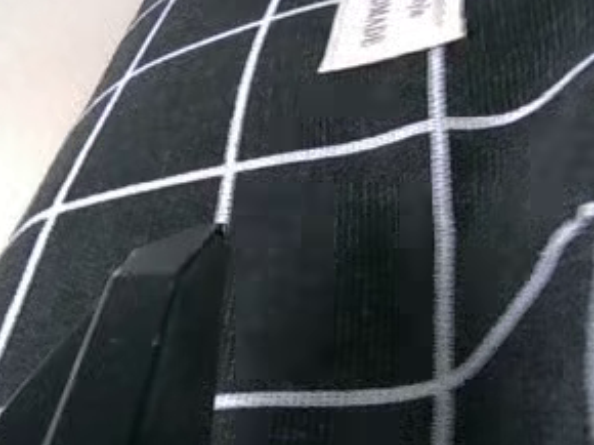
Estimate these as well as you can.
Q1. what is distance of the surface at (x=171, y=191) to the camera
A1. Roughly 15.0 cm

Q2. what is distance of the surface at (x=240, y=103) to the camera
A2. Roughly 16.1 cm

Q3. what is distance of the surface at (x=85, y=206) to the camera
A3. Roughly 15.8 cm

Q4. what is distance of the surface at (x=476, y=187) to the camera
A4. Roughly 12.3 cm

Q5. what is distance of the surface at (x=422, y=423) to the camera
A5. Roughly 10.1 cm

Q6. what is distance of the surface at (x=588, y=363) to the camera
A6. Roughly 8.7 cm

